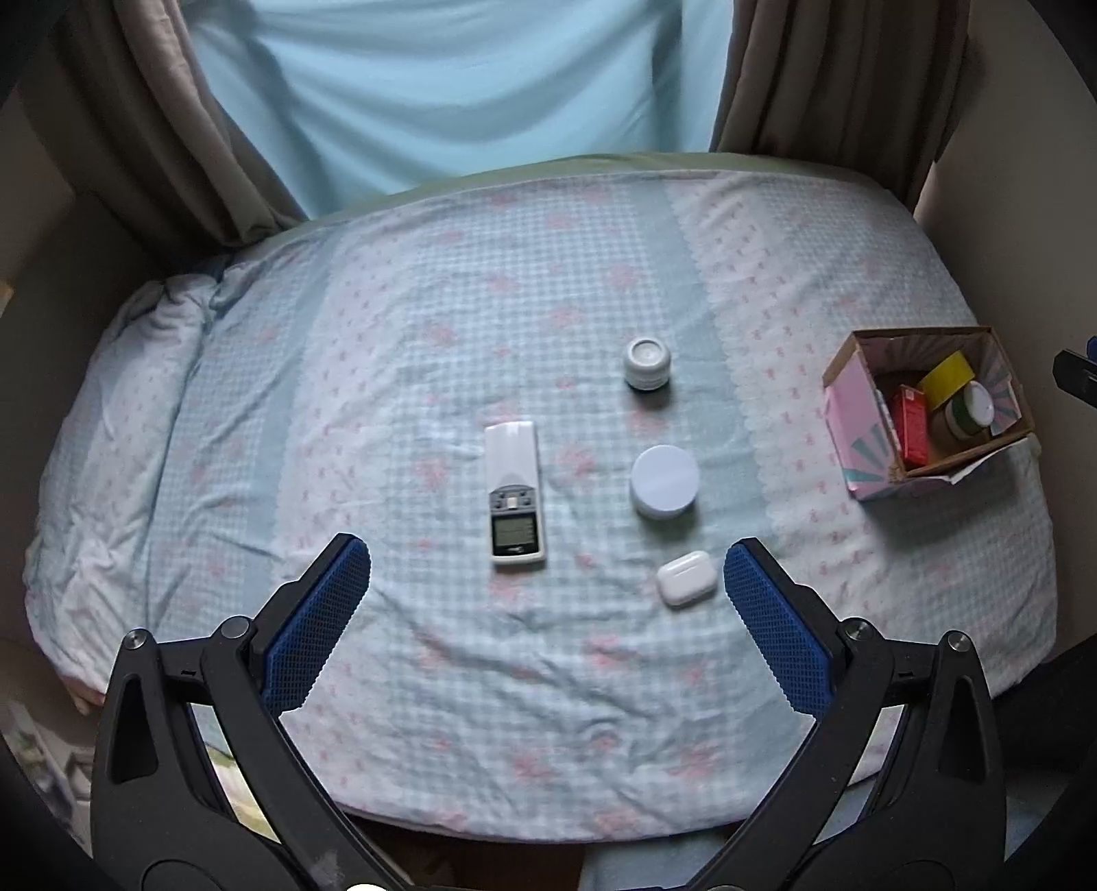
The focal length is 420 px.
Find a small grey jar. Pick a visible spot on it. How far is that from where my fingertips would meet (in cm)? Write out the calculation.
Where the fingertips would meet: pixel (549, 530), depth ≈ 13.1 cm
Small grey jar: pixel (646, 364), depth ≈ 45.3 cm
Forward = object depth - fingertip depth = 45.3 - 13.1 = 32.2 cm
Right of the fingertips ≈ 10.6 cm
Down from the fingertips ≈ -9.6 cm
Straight-line distance = √(forward² + right² + down²) = √(32.2² + 10.6² + (-9.6)²) = 35.2 cm
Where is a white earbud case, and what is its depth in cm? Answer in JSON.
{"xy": [688, 580], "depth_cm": 37.5}
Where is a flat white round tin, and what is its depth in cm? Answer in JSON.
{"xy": [664, 480], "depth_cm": 39.8}
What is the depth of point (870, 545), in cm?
36.3
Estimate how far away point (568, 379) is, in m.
0.503
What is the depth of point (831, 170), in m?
0.661
